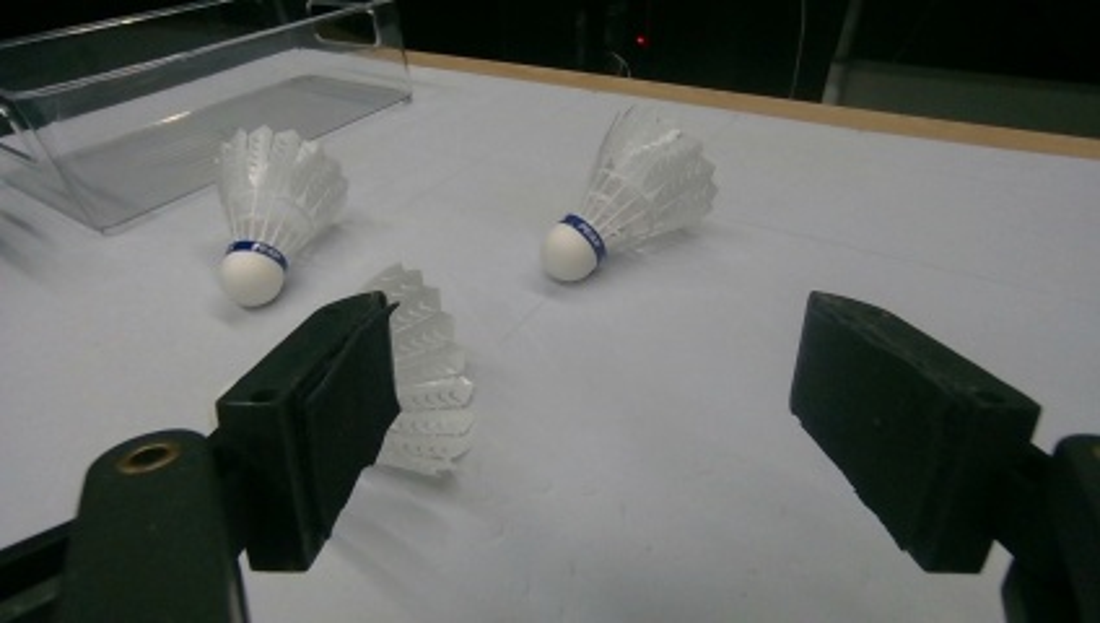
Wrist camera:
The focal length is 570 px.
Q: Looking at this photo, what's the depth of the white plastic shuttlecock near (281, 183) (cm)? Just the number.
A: 26.1
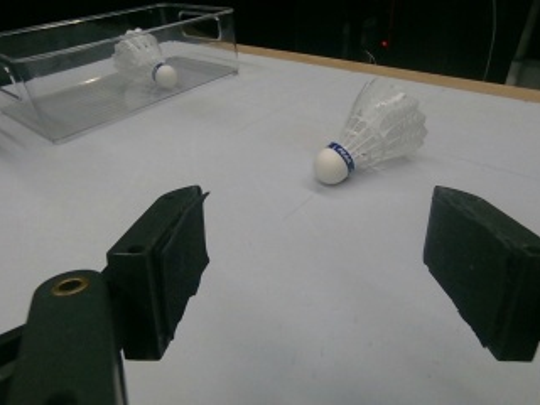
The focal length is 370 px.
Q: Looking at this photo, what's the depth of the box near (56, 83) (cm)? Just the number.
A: 32.1
